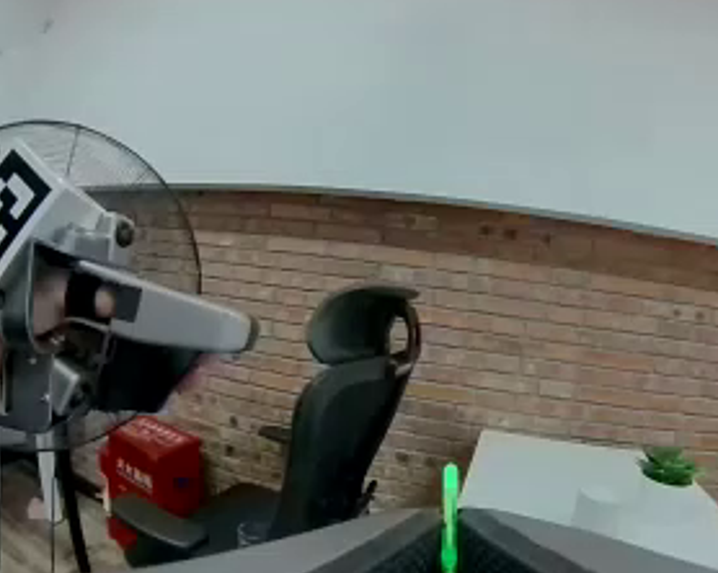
<question>Estimate how far from the lens the small plant at (665, 468) is. No need to be exact. Don't use digits.</question>
<answer>five hundred fifty-seven millimetres</answer>
<question>Give me the range from the camera to point (657, 520). No need to be exact. Don't use digits.</question>
<answer>five hundred forty-three millimetres</answer>
<question>I'd like to know which is nearer the camera: point (324, 55) or point (636, 261).</question>
<answer>point (636, 261)</answer>
<question>what depth is point (427, 231) at
No need to be exact. Don't use digits.</question>
<answer>one thousand two hundred fifty-four millimetres</answer>
<question>Work out how far point (654, 246) is from the camera's viewpoint. No need to be exact. Don't use digits.</question>
<answer>one thousand six millimetres</answer>
<question>Please estimate how far the small plant at (665, 468) lies from point (572, 287). No need to be exact. Don't use digits.</question>
<answer>six hundred forty-six millimetres</answer>
<question>Checking: how far is point (569, 143) from my camera right now? No need to be exact. Don't use digits.</question>
<answer>nine hundred ninety millimetres</answer>
